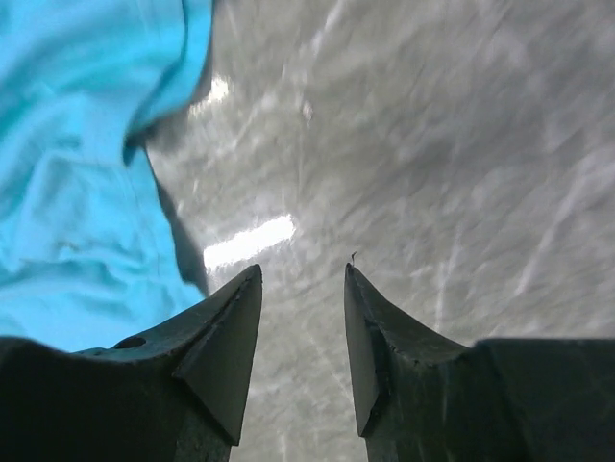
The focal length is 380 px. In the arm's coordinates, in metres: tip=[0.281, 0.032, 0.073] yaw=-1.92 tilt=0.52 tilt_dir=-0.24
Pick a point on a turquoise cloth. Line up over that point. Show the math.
Turquoise cloth: pixel (78, 144)
Spot straight below the gripper: (314, 223)
Offset right in the image ≈ -0.124 m
Offset up in the image ≈ 0.042 m
Image right, in the arm's axes = (cos(yaw), sin(yaw)) = (cos(-1.92), sin(-1.92)) = (-0.342, -0.940)
Image up, in the arm's axes = (-sin(yaw), cos(yaw)) = (0.940, -0.342)
Move = offset right · image right + offset up · image up = -0.124 · (-0.342, -0.940) + 0.042 · (0.940, -0.342) = (0.082, 0.102) m
Target = tip + move = (0.281, 0.032) + (0.082, 0.102) = (0.363, 0.134) m
Length of the move = √(0.082² + 0.102²) = 0.131 m
Lined up before the move (within 0.02 m)? 0.131 ≥ 0.02, so no
